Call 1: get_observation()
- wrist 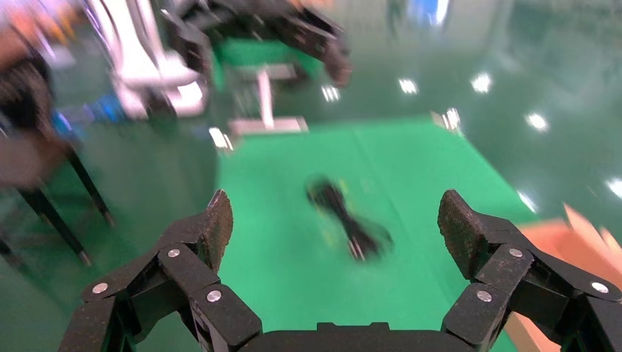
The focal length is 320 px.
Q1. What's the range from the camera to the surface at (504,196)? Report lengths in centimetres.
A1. 61 cm

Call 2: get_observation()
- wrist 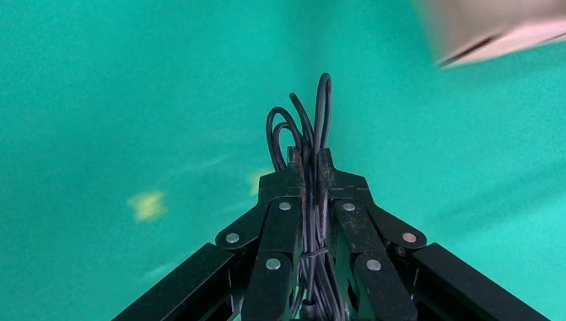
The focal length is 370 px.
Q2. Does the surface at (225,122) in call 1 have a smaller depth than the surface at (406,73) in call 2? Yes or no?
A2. No

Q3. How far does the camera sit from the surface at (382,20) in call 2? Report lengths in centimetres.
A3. 25 cm

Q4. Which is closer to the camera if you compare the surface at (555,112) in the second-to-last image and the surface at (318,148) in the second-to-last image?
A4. The surface at (318,148) in the second-to-last image

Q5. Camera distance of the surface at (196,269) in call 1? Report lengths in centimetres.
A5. 9 cm

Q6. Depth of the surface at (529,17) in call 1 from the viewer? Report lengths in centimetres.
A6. 283 cm

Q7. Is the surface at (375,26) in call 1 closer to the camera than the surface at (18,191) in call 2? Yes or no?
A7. No

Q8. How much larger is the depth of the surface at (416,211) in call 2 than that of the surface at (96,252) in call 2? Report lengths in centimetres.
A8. 5 cm

